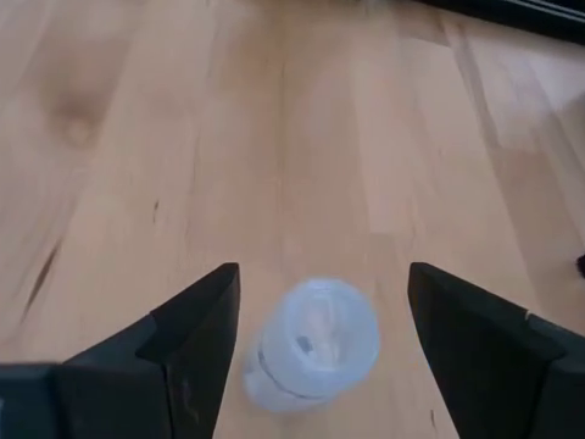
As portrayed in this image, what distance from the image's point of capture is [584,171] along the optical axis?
11.12 inches

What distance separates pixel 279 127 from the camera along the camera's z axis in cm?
23.2

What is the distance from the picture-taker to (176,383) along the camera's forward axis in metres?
0.062

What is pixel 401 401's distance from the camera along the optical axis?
16.7 centimetres

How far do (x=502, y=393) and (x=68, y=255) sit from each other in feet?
0.534

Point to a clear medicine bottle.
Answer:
(311, 342)

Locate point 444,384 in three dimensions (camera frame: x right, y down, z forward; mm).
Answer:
(34, 37, 89)

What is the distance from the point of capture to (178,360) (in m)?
0.063

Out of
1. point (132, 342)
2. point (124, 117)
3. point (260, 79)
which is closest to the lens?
point (132, 342)

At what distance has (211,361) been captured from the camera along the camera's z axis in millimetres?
80

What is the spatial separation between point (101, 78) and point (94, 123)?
0.111 feet

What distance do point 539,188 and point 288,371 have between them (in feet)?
0.759

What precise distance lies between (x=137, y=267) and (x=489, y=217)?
197mm

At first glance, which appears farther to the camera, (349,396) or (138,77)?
(138,77)

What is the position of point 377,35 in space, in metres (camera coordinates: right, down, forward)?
(0.066, -0.144, 0.308)

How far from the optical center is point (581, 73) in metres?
0.359

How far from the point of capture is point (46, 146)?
0.619 feet

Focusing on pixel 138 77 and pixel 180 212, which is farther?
pixel 138 77
